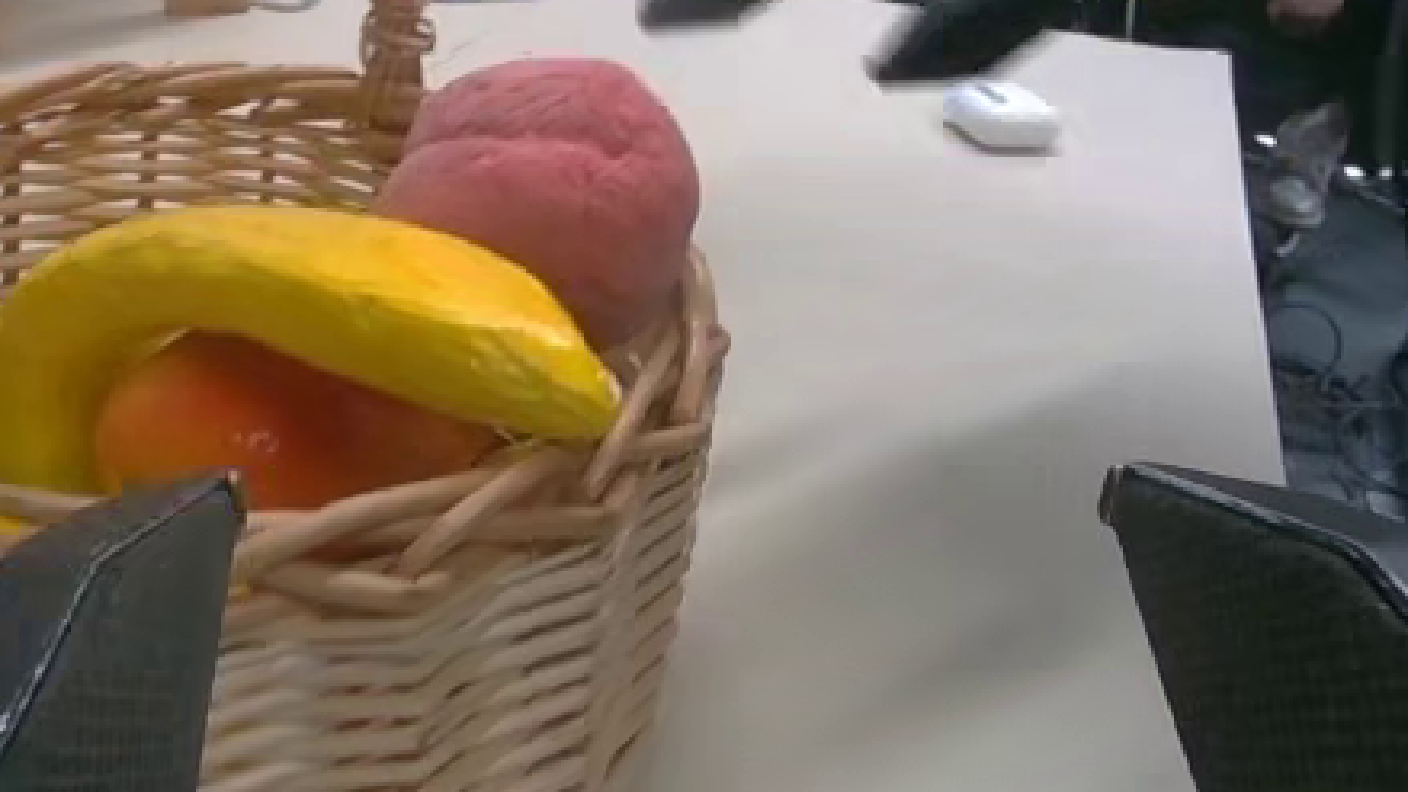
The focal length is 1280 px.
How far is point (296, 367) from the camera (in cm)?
21.5
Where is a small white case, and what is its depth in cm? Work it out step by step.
Location: (1005, 117)
Endpoints: (941, 111), (1059, 120)
Size in pixels = √((1059 − 941)² + (120 − 111)²) = 118 px
Actual size ≈ 5.3 cm
Distance from the camera = focal length × actual size ÷ size in pixels = 1280 × 5.3 ÷ 118 = 57.5 cm
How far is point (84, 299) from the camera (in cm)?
22.0
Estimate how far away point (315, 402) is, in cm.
21.3
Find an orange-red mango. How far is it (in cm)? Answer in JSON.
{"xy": [251, 424], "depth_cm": 20.9}
